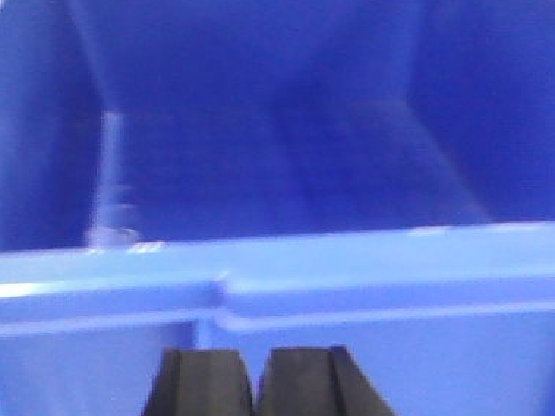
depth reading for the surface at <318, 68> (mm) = 664
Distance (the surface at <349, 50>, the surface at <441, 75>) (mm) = 96
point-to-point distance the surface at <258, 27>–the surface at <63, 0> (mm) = 166
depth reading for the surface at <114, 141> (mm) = 637
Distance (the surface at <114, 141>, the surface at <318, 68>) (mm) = 196
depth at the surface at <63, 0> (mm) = 585
